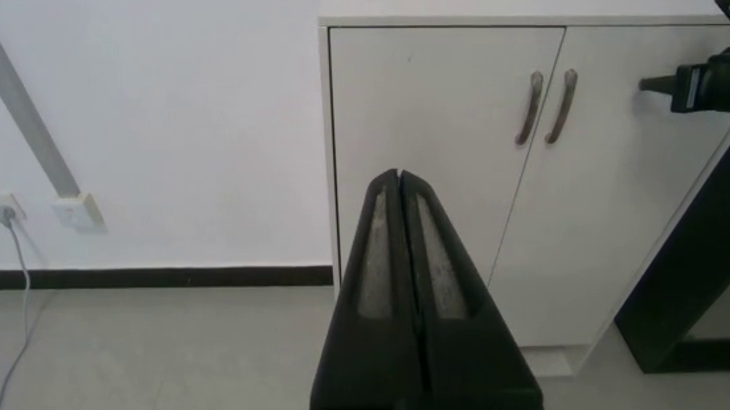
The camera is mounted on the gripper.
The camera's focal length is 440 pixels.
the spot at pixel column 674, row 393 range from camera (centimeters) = 97.4
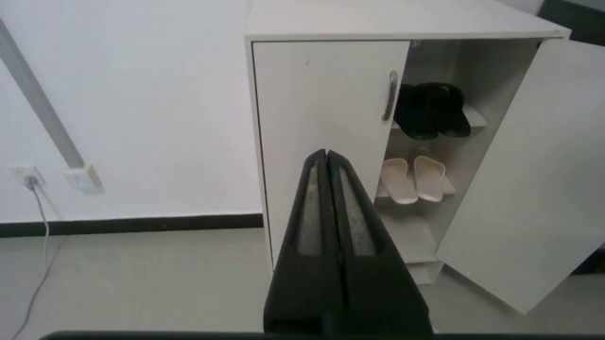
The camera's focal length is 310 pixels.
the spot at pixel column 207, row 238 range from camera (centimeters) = 113.1
